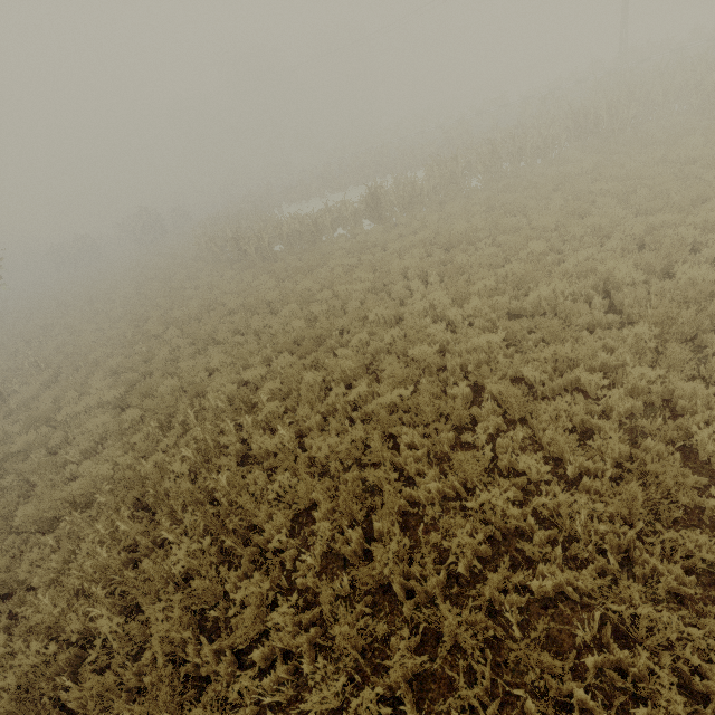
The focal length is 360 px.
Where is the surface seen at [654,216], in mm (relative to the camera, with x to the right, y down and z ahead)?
(7571, -3607, 9125)

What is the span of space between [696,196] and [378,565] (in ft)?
39.6

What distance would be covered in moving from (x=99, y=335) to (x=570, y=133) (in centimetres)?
2480

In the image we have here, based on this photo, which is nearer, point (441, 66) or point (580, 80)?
point (580, 80)

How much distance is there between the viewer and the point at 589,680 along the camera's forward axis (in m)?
3.33

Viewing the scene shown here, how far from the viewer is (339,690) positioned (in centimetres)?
364

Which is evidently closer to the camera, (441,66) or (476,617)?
(476,617)

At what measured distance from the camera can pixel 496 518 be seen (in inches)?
179

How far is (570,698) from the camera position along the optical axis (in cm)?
337

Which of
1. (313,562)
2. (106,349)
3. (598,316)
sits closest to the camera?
(313,562)

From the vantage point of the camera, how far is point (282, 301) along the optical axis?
13742mm

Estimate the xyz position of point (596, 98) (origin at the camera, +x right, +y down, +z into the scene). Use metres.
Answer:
(12.77, -13.85, 19.14)

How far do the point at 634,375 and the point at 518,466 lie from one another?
232 cm

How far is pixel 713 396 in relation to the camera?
4992 mm

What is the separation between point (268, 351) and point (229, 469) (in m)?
3.87

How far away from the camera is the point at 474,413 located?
602 centimetres

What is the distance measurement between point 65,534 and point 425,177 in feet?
64.6

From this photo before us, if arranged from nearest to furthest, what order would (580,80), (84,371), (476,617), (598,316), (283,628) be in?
1. (476,617)
2. (283,628)
3. (598,316)
4. (84,371)
5. (580,80)

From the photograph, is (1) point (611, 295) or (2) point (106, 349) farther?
(2) point (106, 349)

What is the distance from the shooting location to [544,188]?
510 inches

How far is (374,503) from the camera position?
5586 mm

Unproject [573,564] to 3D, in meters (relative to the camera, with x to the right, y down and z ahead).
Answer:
(2.53, 2.43, 4.19)
